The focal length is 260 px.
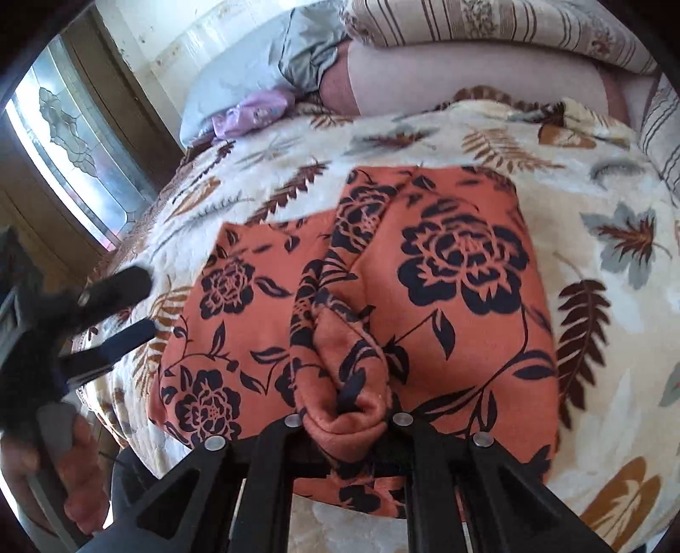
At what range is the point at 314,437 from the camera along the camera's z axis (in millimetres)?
76

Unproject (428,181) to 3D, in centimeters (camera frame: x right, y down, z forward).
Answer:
(6.8, -9.4, 18.7)

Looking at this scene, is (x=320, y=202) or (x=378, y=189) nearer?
(x=378, y=189)

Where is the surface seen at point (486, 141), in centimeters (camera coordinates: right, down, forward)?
(20.3, -22.4, 28.2)

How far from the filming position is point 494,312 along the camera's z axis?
0.123 m

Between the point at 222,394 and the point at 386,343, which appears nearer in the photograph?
the point at 386,343

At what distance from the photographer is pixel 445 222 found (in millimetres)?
158

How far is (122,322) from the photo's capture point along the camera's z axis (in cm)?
30.6

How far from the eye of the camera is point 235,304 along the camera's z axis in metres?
0.218

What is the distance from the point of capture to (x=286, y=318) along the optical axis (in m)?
0.189

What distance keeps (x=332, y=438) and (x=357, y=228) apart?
138 millimetres

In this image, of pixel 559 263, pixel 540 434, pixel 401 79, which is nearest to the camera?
pixel 540 434

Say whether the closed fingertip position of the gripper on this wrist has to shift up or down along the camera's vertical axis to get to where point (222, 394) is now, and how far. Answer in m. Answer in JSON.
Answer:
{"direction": "down", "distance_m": 0.036}

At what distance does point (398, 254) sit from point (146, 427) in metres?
0.300

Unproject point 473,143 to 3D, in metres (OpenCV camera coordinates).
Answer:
(0.182, -0.218, 0.288)

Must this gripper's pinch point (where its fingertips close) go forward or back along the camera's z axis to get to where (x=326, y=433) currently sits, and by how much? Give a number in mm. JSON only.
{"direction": "back", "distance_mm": 54}

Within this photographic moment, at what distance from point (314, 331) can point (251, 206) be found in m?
0.300

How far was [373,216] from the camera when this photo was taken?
177 millimetres

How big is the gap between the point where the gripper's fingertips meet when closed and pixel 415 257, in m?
0.076

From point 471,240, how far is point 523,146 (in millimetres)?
277

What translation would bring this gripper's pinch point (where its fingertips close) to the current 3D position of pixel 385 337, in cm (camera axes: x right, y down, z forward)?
(2.0, -1.6, 0.4)

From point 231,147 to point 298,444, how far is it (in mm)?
688

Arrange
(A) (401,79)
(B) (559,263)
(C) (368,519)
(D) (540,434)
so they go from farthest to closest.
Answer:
1. (A) (401,79)
2. (B) (559,263)
3. (C) (368,519)
4. (D) (540,434)

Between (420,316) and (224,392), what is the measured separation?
0.492ft

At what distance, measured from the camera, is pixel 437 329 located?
0.127 m

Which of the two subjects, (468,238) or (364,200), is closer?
(468,238)

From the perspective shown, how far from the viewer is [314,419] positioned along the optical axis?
0.261ft
